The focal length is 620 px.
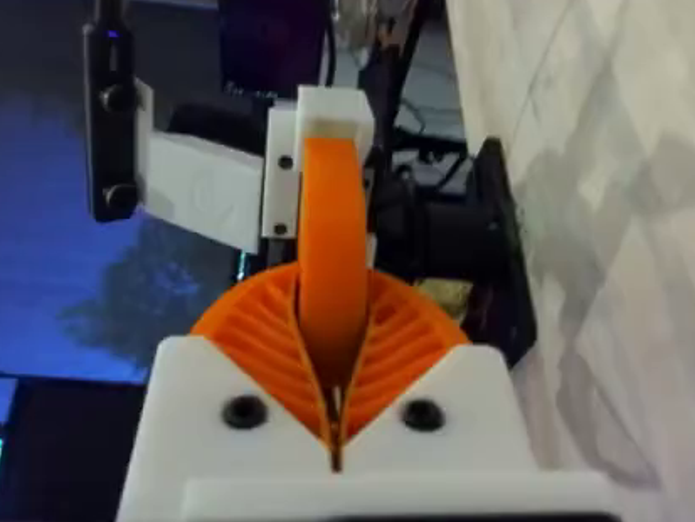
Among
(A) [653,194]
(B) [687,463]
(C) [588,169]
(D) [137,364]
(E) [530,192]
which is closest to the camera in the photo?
(B) [687,463]

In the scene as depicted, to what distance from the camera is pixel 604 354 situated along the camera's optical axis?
352 mm

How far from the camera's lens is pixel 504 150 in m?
0.54

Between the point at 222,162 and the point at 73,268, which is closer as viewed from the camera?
the point at 222,162

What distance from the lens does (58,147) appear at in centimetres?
267.6

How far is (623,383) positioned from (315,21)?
1.71 m

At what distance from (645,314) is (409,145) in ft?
2.77

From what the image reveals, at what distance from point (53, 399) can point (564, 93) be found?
181.5 cm

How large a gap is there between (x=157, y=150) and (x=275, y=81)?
1.83 meters

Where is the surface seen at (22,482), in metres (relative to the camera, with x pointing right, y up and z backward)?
(-0.905, -0.617, -1.689)

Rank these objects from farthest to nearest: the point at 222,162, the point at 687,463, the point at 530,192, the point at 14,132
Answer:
the point at 14,132 → the point at 530,192 → the point at 222,162 → the point at 687,463

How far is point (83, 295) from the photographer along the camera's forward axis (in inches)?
96.83

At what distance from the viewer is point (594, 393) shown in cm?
35.9

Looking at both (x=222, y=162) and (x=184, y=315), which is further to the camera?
(x=184, y=315)

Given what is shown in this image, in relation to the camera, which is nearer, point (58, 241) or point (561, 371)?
point (561, 371)

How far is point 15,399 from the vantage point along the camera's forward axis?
1.80 meters

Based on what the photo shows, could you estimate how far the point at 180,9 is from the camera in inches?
115.40

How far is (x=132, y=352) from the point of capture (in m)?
2.41

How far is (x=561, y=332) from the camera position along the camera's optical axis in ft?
1.32

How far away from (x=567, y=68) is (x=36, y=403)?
183.9cm

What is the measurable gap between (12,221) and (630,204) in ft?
8.78

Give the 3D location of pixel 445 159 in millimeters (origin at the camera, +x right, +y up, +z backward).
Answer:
(184, 194, -1175)

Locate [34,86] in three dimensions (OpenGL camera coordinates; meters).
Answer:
(-1.449, 0.807, -2.760)
